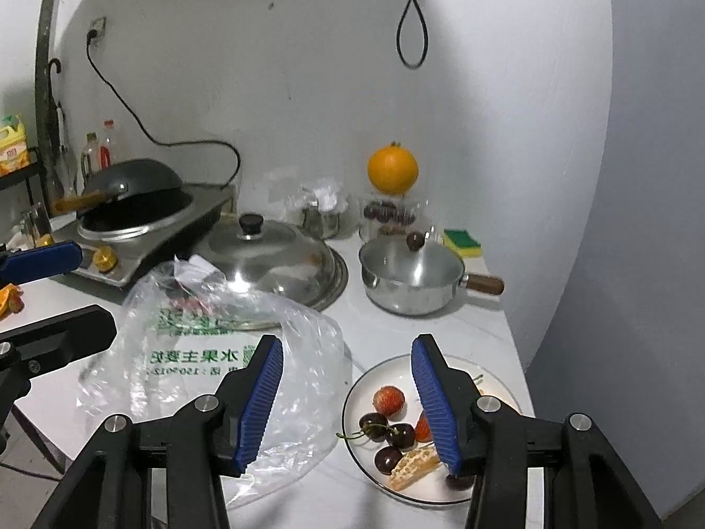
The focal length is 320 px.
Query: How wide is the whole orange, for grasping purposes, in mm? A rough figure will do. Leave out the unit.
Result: 92
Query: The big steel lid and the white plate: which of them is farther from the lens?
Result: big steel lid
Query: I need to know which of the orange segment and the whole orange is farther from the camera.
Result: whole orange
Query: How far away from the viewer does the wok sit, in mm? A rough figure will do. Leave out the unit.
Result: 586
